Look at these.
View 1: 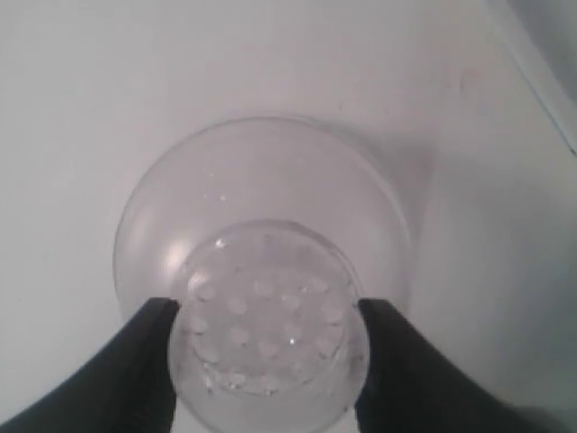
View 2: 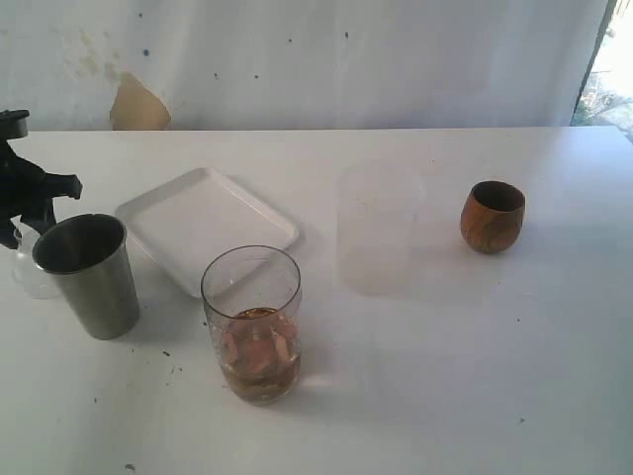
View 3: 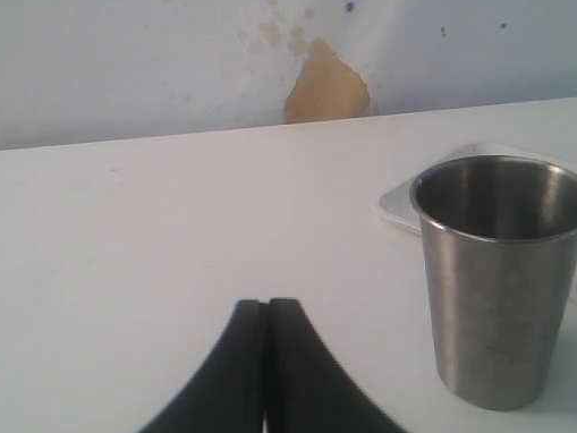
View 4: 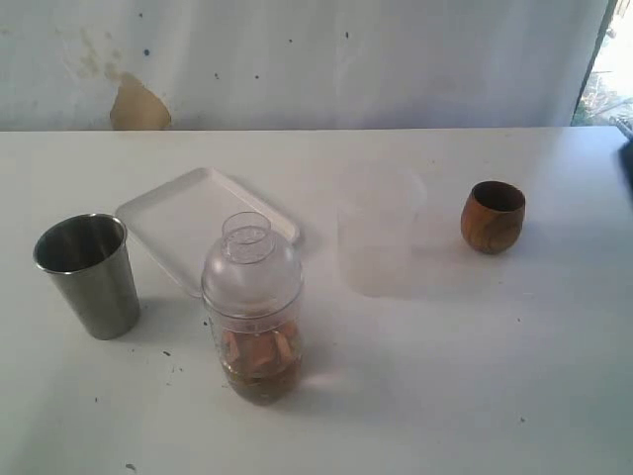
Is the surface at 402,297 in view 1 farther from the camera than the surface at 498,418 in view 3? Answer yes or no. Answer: no
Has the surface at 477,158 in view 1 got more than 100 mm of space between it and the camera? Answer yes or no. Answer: yes
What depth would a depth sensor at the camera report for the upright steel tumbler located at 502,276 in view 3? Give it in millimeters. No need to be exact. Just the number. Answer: 274
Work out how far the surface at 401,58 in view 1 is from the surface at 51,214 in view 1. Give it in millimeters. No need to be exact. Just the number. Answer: 130
